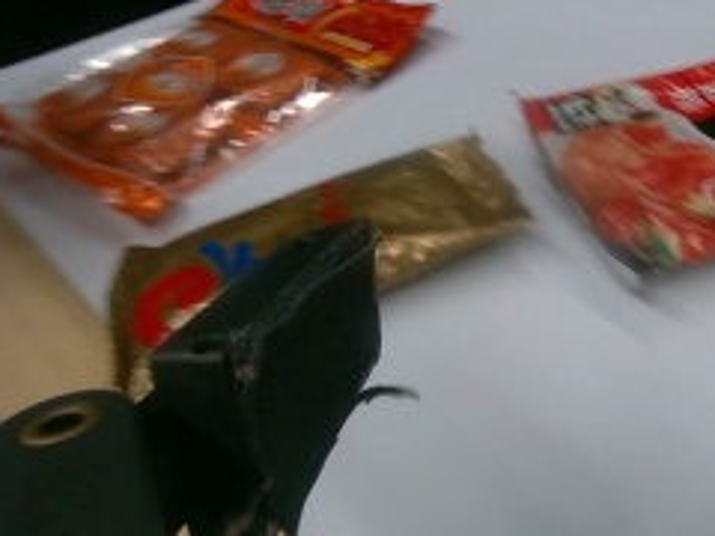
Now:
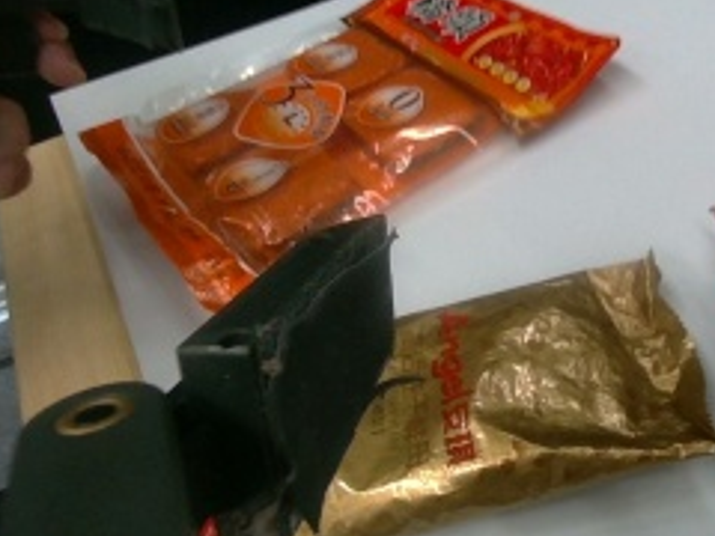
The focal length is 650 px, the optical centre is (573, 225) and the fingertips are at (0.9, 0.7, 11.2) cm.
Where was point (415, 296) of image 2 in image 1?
[300, 180]
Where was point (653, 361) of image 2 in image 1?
[482, 195]
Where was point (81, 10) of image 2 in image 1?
out of view
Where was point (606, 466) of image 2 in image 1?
[451, 241]
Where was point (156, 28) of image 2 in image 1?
out of view
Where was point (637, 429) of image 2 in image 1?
[472, 223]
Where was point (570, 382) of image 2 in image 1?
[423, 206]
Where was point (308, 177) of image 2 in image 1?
[190, 121]
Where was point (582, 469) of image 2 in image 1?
[435, 245]
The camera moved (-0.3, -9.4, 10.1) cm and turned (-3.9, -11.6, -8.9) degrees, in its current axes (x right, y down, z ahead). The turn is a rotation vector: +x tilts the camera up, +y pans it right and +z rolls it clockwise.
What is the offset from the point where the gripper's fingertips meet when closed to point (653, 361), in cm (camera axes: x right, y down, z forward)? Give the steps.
In image 1: (482, 195)
Lens distortion: small
Without the rotation = (482, 195) rotated by (3.9, 11.6, 8.9) degrees = (623, 147)
Parallax in y = 147 - 361 = -214 px
Pixels from centre = 147 - 225 = -78 px
Depth = (focal length * move down - pixels from centre * move ahead) / parallax = (650 * (-9.4) - (-78) * 10.1) / (-214) = (-6110 - (-787.8)) / (-214) = -5322.2 / (-214) = 24.9 cm
Right of the camera = (x - centre x) * depth / focal length = (653 - 573) * 24.9 / 650 = 3.1 cm
Down from the camera = (y - centre y) * depth / focal length = (361 - 225) * 24.9 / 650 = 5.2 cm
Offset = (right, down, depth) - fingertips = (3.1, 5.2, 24.9) - (0.9, 0.7, 11.2) = (2.2, 4.5, 13.7) cm
Would closing now pinch that exact spot? no
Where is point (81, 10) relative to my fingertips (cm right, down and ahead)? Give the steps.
In image 1: out of view, so can't triangulate
Depth by eye ~ 24.6 cm
Right of the camera ~ -18.8 cm
Down from the camera ~ -8.2 cm
Offset = (right, down, depth) - fingertips = (-18.8, -8.2, 24.6) - (0.9, 0.7, 11.2) = (-19.7, -8.9, 13.4) cm
Would closing now pinch that exact spot? no
